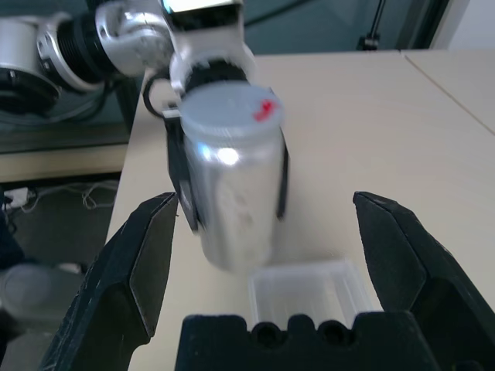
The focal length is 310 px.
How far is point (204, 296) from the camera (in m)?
0.300
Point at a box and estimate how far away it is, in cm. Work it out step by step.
Pixel: (314, 291)
Edges: (250, 297), (366, 292)
Span in pixels = sqrt((366 - 250)^2 + (297 - 292)^2) = 116 px
Real span: about 11.1 cm
Distance = focal length * real span / span in pixels = 310 * 11.1 / 116 = 29.7 cm
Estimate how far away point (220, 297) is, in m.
0.299
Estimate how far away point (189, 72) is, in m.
0.225
